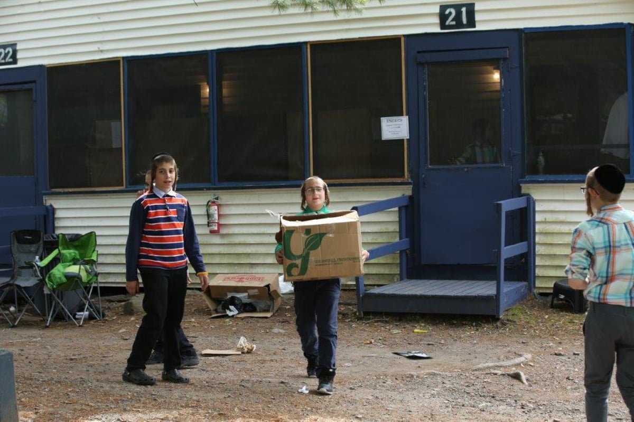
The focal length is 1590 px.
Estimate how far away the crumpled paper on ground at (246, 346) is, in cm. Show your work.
Endpoints: (238, 339), (253, 351)
Physical span ~ 16.9 cm
Apparent span = sqrt((253 - 238)**2 + (351 - 339)**2) = 19 px
Depth = focal length * physical span / apparent span = 1590 * 16.9 / 19 = 1414.3 cm
